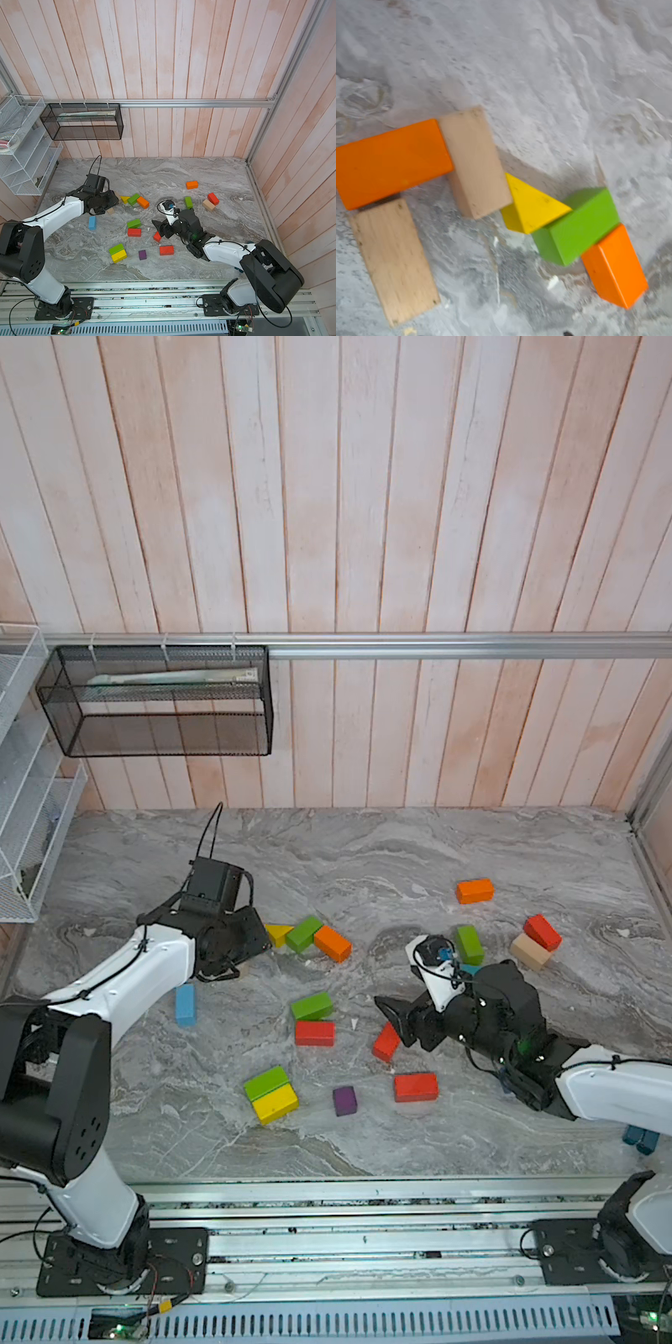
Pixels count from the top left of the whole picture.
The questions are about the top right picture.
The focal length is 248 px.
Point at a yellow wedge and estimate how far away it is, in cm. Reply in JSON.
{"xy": [530, 204], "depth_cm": 16.1}
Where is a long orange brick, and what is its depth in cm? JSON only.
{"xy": [388, 162], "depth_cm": 12.9}
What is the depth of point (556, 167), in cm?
20.2
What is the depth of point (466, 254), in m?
0.174
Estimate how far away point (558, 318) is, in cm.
20.5
